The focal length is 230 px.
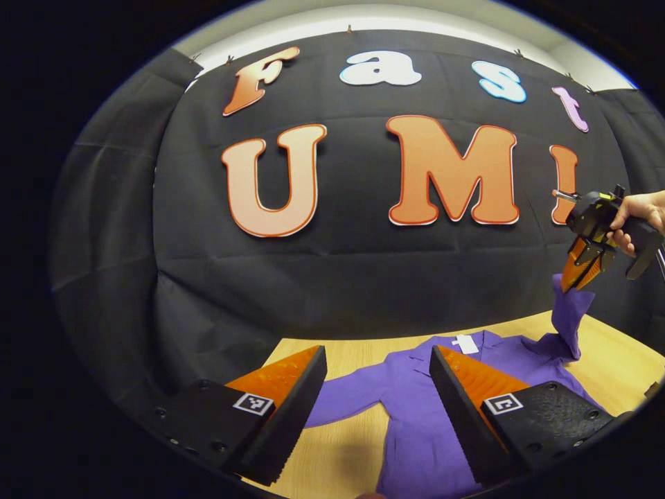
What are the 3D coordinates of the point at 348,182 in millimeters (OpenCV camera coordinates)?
(36, -192, 538)

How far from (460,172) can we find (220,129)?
747 millimetres

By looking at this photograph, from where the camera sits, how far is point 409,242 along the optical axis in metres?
0.557

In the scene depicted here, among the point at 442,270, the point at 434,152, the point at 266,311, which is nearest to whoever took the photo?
the point at 434,152

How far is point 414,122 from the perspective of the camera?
0.461 meters

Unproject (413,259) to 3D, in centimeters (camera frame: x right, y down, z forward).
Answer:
(21.7, 3.0, 57.0)

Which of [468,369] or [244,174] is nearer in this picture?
[468,369]

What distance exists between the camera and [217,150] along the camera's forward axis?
573 millimetres

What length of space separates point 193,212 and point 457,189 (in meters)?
0.792

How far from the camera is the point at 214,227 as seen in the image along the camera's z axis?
62.6 cm

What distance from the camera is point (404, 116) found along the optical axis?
1.519 feet

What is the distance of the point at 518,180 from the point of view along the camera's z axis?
44.0 cm

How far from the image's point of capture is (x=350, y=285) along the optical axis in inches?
24.64

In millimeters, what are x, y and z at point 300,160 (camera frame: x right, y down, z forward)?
(-91, -260, 532)

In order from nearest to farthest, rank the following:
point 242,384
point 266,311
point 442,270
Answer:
point 242,384 → point 442,270 → point 266,311

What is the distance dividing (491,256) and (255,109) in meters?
0.882

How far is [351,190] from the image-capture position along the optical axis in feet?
1.778

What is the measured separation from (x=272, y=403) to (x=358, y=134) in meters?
0.602

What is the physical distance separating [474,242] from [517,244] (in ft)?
0.522

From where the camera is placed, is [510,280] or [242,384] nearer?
[242,384]

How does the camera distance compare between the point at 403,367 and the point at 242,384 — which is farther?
the point at 403,367

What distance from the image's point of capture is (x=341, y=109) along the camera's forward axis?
49.5 centimetres

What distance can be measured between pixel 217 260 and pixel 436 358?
690 mm
